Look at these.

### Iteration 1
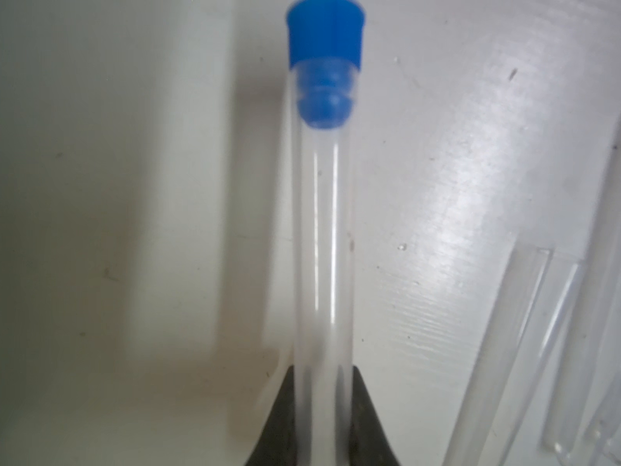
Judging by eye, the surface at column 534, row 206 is 9 centimeters from the camera.

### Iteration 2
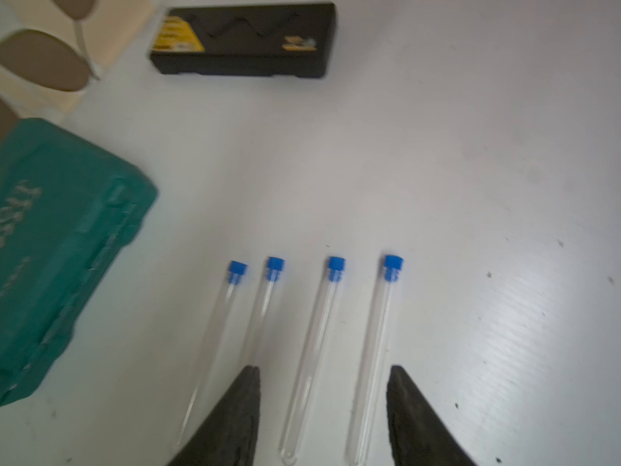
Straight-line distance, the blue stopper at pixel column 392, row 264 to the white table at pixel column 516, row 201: 13 centimeters.
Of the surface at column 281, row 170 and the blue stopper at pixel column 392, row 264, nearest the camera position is the blue stopper at pixel column 392, row 264.
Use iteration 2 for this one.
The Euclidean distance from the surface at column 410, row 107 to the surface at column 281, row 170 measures 15 centimeters.
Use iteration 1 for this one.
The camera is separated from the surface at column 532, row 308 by 10 centimeters.
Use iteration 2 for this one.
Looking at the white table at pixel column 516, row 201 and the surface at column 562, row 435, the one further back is the white table at pixel column 516, row 201.
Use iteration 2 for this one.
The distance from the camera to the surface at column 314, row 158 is 28 centimeters.
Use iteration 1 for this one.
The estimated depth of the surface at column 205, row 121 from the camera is 9 centimeters.
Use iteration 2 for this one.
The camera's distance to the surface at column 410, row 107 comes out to 28 centimeters.
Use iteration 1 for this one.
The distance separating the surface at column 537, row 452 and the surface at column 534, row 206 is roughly 12 centimeters.
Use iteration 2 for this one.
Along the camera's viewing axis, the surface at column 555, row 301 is 20 centimeters out.
